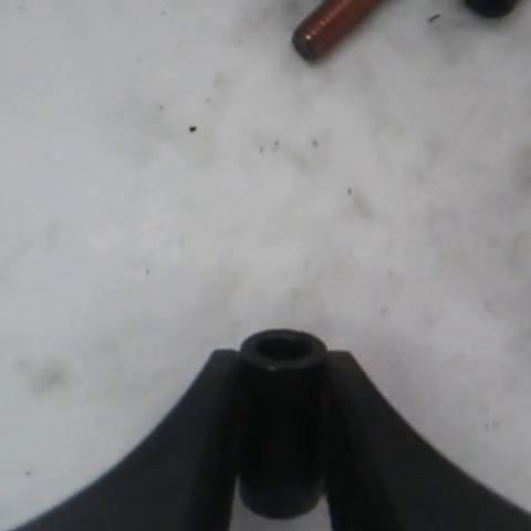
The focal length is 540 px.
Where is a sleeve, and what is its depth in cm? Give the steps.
Pixel: (283, 441)
Edges: (243, 424), (323, 425)
Span in the image = √((323 - 243)² + (425 - 424)²) = 80 px
Actual span ≈ 1.6 cm
Depth = focal length × actual span / span in the image = 540 × 1.6 / 80 = 10.8 cm
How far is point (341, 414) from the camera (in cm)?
9.4
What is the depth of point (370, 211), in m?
0.14
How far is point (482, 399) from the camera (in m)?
0.14
